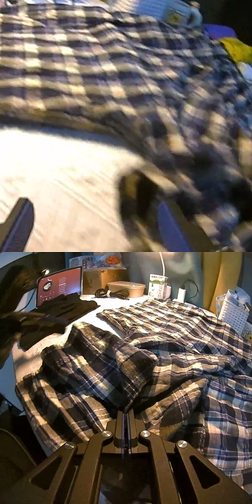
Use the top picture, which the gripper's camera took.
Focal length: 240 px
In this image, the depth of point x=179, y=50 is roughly 42.0 centimetres.
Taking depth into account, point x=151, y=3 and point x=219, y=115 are 29.7 centimetres apart.
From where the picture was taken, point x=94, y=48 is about 32.8 centimetres away.
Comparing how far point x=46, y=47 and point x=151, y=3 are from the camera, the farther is point x=151, y=3.
